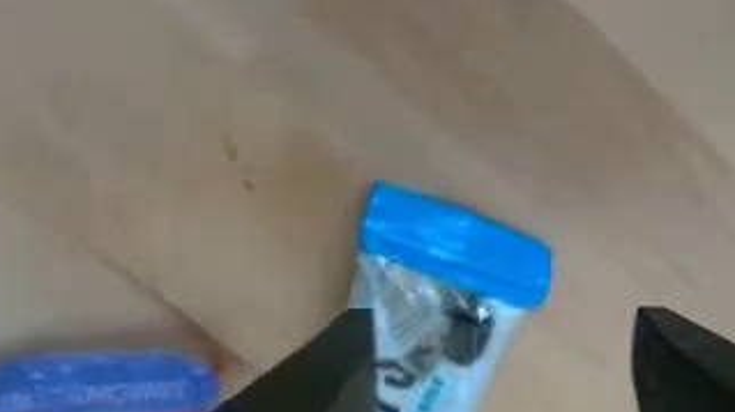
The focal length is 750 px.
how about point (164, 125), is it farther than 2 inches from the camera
Yes.
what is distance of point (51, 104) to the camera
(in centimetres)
13.5 centimetres.
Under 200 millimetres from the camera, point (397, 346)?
Yes.
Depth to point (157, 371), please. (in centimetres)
14.3 centimetres.
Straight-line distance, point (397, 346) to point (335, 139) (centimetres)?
3.8 centimetres.
